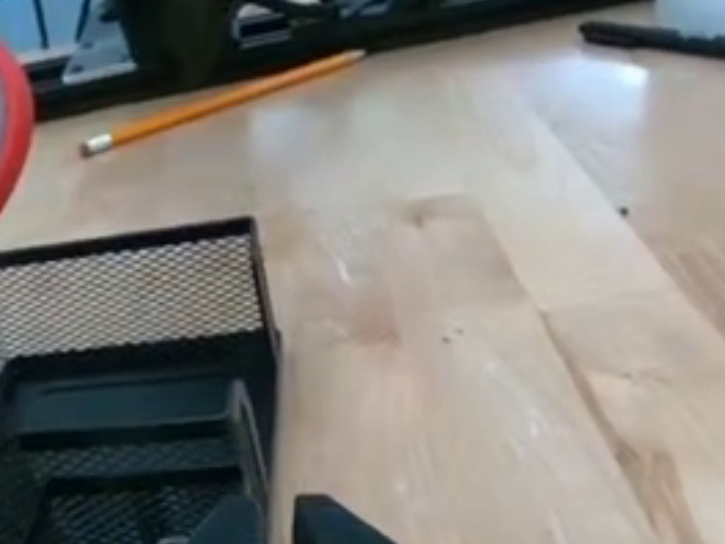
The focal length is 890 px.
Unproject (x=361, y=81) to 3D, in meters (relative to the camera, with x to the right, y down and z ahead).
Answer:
(-0.004, -0.109, 0.534)

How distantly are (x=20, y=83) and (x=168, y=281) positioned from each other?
0.12m

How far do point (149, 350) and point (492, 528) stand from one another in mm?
137

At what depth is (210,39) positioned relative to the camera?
46.7 cm

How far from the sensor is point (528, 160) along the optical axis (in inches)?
16.49

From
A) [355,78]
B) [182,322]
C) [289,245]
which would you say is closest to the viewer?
[182,322]

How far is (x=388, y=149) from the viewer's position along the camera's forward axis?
44.8cm

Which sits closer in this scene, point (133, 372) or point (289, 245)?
point (133, 372)

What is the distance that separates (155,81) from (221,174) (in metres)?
0.14

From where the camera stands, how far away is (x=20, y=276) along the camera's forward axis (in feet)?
0.95

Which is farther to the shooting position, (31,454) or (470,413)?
(470,413)

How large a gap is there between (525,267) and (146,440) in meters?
0.18

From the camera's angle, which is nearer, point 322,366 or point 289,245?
point 322,366

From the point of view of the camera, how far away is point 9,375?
0.31m

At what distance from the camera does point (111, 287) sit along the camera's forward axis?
11.64 inches

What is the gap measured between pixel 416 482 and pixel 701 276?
135mm

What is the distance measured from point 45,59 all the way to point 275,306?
0.36 meters

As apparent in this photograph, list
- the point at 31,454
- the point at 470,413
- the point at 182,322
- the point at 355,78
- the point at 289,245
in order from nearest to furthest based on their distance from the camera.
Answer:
1. the point at 31,454
2. the point at 470,413
3. the point at 182,322
4. the point at 289,245
5. the point at 355,78

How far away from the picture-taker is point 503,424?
0.27 meters

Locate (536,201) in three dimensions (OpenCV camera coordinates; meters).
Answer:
(0.068, -0.027, 0.385)

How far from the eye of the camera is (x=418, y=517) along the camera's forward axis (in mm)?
241

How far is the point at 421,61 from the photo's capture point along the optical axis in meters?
0.55

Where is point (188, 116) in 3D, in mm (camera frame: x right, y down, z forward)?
(-102, -90, 520)
